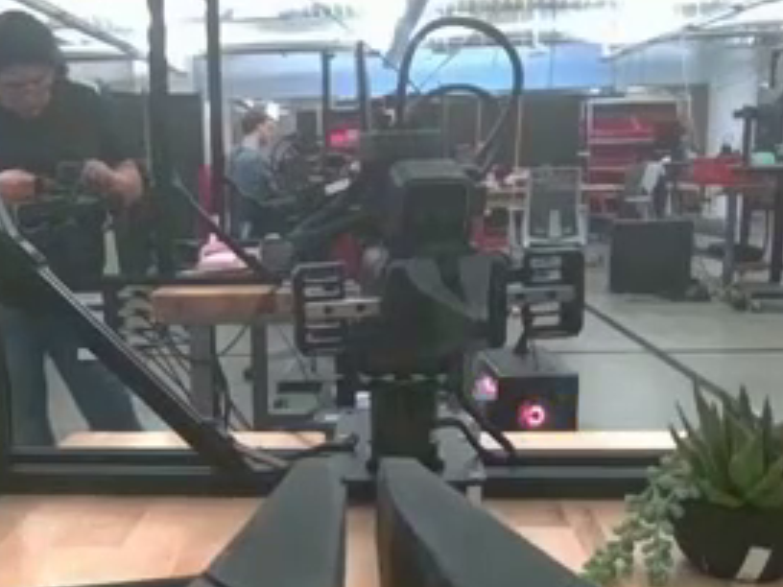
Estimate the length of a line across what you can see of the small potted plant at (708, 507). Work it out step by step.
Physical span ≈ 11.3 cm
Edges: (708, 398), (708, 574)
Span in pixels = 574 - 398 = 176 px
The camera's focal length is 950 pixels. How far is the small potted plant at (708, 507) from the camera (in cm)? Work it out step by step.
Distance = focal length · physical span / span in pixels = 950 · 11.3 / 176 = 61.0 cm
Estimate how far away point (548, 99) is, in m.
4.314
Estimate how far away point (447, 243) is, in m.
0.589
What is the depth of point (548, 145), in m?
4.376
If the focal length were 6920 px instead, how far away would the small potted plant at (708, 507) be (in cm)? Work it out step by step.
Distance = focal length · physical span / span in pixels = 6920 · 11.3 / 176 = 444.3 cm
